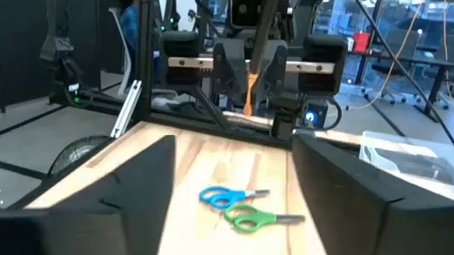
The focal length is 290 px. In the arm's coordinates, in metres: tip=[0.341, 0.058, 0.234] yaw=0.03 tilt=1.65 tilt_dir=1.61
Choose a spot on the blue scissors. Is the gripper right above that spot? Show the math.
Blue scissors: at (226, 196)
Where the gripper would land: below the picture
Error right in the picture ≈ 0.025 m
Error up in the picture ≈ 0.309 m
Picture right, in the arm's axes = (cos(yaw), sin(yaw)) = (cos(0.03), sin(0.03)) = (1.000, 0.030)
Picture up, in the arm's axes = (-sin(yaw), cos(yaw)) = (-0.030, 1.000)
Move = error right × picture right + error up × picture up = 0.025 × (1.000, 0.030) + 0.309 × (-0.030, 1.000) = (0.016, 0.310) m
Goal = tip + move = (0.341, 0.058) + (0.016, 0.310) = (0.357, 0.368) m
Distance to move = √(0.016² + 0.310²) = 0.310 m
Lined up (within 0.02 m)? 0.310 ≥ 0.02, so no
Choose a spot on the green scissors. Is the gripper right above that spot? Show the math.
Green scissors: at (247, 221)
Where the gripper would land: below the picture
Error right in the picture ≈ 0.056 m
Error up in the picture ≈ 0.260 m
Picture right, in the arm's axes = (cos(yaw), sin(yaw)) = (cos(0.03), sin(0.03)) = (1.000, 0.030)
Picture up, in the arm's axes = (-sin(yaw), cos(yaw)) = (-0.030, 1.000)
Move = error right × picture right + error up × picture up = 0.056 × (1.000, 0.030) + 0.260 × (-0.030, 1.000) = (0.048, 0.262) m
Goal = tip + move = (0.341, 0.058) + (0.048, 0.262) = (0.389, 0.320) m
Distance to move = √(0.048² + 0.262²) = 0.266 m
Lined up (within 0.02 m)? 0.266 ≥ 0.02, so no
